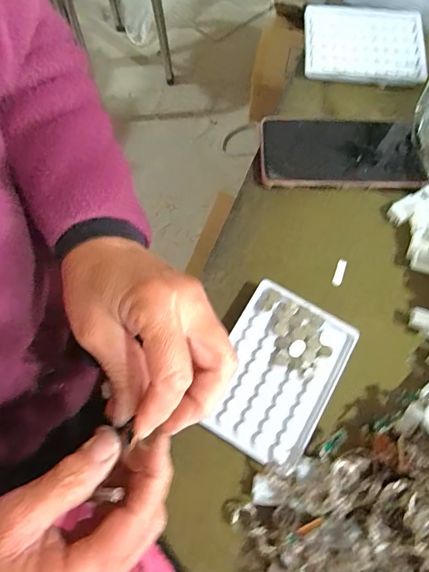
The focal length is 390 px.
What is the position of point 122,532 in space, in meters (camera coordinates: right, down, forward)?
(-0.048, 0.127, 0.202)

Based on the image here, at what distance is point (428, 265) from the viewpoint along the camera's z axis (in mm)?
350

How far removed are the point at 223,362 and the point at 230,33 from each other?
1.471m

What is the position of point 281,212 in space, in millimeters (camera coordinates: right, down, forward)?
(66, -72, 384)

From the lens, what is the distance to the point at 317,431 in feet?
1.058

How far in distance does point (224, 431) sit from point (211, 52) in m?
1.398

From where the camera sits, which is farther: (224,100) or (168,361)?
(224,100)

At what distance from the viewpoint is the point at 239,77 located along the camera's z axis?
1.274 meters

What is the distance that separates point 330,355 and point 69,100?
0.277 m

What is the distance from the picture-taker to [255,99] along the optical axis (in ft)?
4.015

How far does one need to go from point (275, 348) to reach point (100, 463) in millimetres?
165

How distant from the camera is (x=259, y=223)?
1.250 ft

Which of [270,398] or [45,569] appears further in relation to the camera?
[270,398]

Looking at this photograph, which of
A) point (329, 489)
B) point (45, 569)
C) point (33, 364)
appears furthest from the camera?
point (33, 364)

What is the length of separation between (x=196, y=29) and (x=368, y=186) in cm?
132.9

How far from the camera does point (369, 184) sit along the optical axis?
383 millimetres

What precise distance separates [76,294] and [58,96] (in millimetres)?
147

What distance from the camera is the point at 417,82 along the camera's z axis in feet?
1.368

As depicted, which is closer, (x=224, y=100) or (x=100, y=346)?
(x=100, y=346)

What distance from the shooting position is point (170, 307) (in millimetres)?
210

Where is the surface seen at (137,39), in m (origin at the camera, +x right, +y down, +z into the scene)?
(-0.273, -0.874, 1.380)

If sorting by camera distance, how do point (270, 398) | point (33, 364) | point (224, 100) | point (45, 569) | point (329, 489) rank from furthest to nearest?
point (224, 100) → point (33, 364) → point (270, 398) → point (329, 489) → point (45, 569)

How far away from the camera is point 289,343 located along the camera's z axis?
32.5cm
